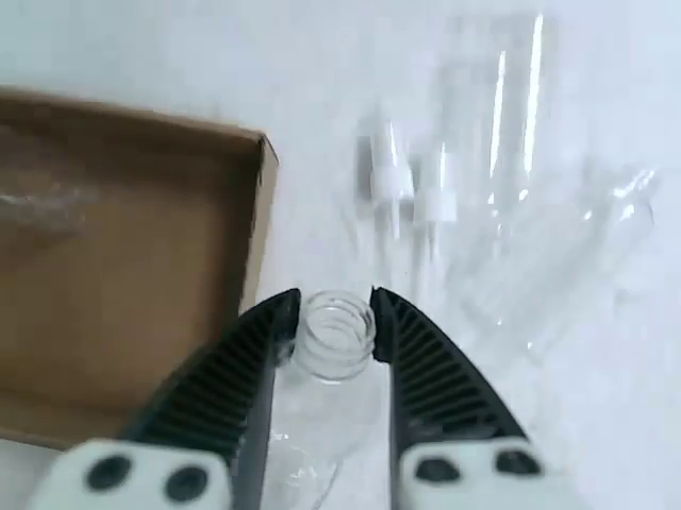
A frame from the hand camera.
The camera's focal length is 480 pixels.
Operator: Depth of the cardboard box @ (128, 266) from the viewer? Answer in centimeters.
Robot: It's about 25.7 centimeters away.
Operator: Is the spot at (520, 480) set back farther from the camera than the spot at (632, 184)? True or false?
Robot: False
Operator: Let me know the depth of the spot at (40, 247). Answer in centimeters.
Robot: Its depth is about 25.8 centimeters.
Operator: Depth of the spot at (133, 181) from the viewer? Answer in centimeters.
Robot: Somewhere near 25.8 centimeters.
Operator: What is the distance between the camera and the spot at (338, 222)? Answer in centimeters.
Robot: I'd estimate 25.6 centimeters.
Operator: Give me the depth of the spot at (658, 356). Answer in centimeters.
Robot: Its depth is about 25.1 centimeters.
